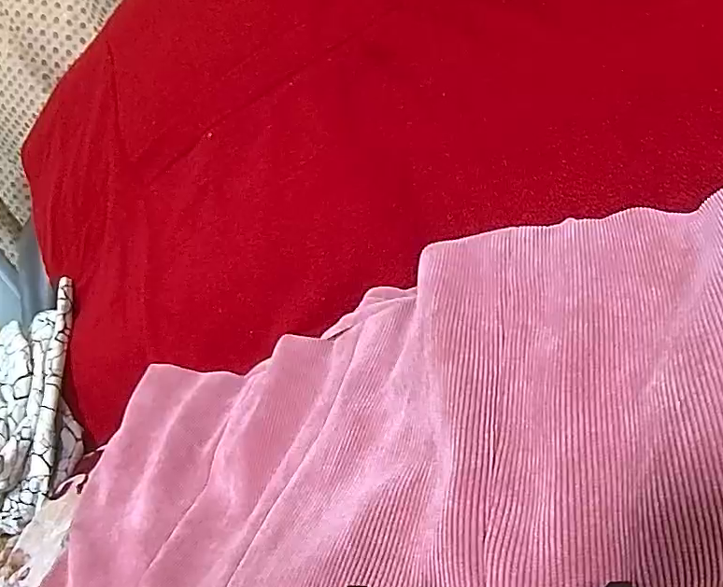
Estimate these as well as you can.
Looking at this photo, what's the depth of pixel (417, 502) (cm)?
15.6 centimeters.
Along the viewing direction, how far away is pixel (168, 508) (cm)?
26.8 centimeters.
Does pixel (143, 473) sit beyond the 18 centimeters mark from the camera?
Yes.
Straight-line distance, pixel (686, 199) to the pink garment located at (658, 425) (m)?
0.215 meters.
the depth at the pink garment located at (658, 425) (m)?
0.125 meters.
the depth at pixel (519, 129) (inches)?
13.9 inches.
